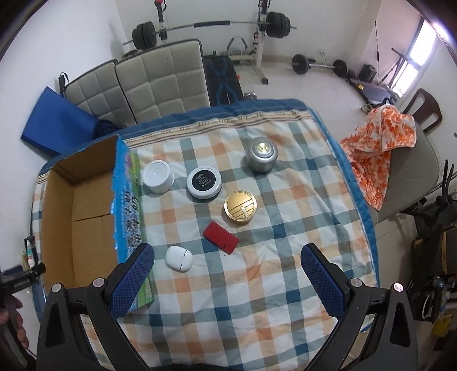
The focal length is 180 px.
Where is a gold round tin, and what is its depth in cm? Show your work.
Location: (240, 205)
Opposite edges: (226, 199), (254, 213)
Apparent span = √((254 - 226)² + (213 - 199)²) = 31 px
True span ≈ 6.3 cm
Distance = focal length × true span / apparent span = 180 × 6.3 / 31 = 36.6 cm
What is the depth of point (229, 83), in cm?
135.7
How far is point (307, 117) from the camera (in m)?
0.420
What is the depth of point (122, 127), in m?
0.830
